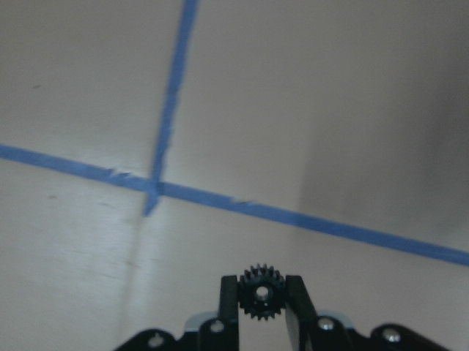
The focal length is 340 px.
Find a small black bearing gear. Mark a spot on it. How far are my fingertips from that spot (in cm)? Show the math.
Where the fingertips would meet: at (261, 297), depth ~ 16.0 cm
Small black bearing gear: at (261, 287), depth ~ 14.1 cm
Forward = object depth - fingertip depth = 14.1 - 16.0 = -1.9 cm
Right of the fingertips ~ -0.1 cm
Down from the fingertips ~ -1.1 cm
Straight-line distance = sqrt(forward**2 + right**2 + down**2) = sqrt((-1.9)**2 + (-0.1)**2 + (-1.1)**2) = 2.2 cm
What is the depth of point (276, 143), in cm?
23.0
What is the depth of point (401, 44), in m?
0.222
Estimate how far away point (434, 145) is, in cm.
22.6
